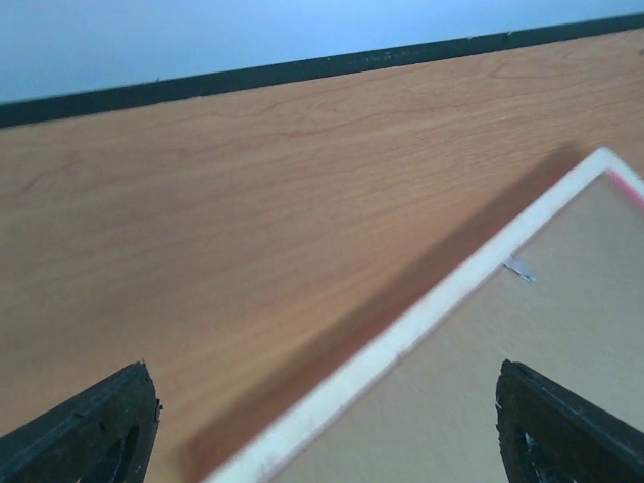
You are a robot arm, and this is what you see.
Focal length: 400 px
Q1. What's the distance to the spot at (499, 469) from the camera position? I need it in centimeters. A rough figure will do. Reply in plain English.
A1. From the lens, the spot at (499, 469) is about 19 cm away.

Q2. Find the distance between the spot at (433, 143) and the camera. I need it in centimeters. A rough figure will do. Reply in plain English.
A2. The camera sees the spot at (433, 143) at a depth of 27 cm.

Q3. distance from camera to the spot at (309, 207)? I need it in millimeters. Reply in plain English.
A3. The camera sees the spot at (309, 207) at a depth of 230 mm.

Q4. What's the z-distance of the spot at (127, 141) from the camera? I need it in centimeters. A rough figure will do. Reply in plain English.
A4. The depth of the spot at (127, 141) is 22 cm.

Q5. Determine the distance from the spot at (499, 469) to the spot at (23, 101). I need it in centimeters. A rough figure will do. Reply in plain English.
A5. Between the spot at (499, 469) and the spot at (23, 101), the distance is 33 cm.

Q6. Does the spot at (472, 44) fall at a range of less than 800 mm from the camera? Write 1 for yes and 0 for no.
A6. 1

